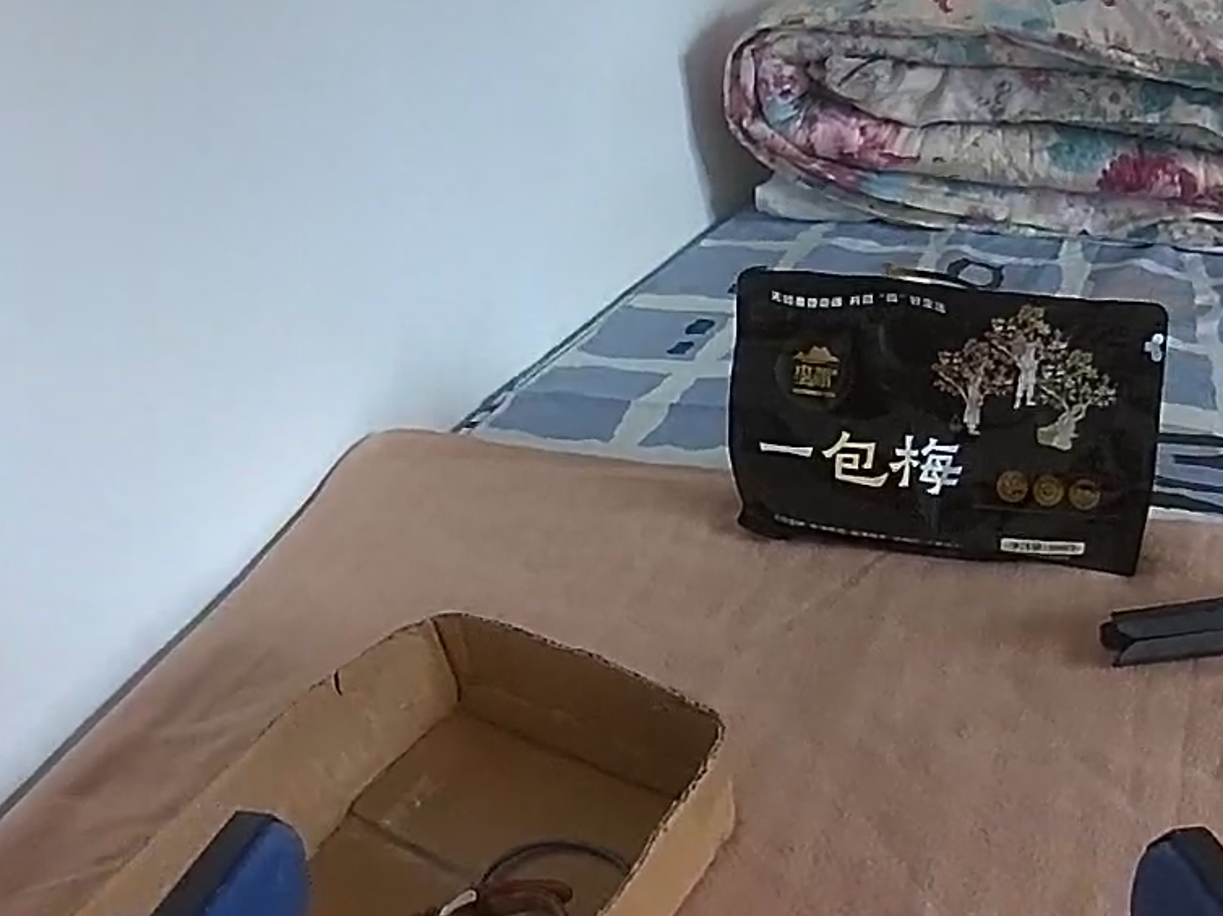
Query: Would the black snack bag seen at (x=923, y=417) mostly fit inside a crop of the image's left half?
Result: no
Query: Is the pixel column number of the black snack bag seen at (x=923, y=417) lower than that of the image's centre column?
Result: no
